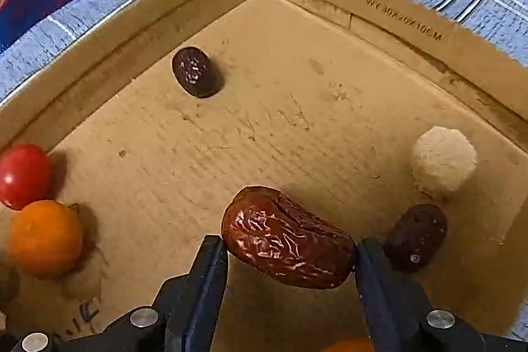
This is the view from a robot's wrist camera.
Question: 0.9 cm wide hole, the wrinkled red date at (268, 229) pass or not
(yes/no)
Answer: no

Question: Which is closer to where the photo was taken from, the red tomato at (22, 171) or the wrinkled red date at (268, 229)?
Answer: the wrinkled red date

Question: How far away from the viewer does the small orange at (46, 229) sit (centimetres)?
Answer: approx. 12.2 cm

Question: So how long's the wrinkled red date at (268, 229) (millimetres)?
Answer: approx. 43 mm

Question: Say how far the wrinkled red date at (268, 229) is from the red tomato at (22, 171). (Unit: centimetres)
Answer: approx. 11.7 cm

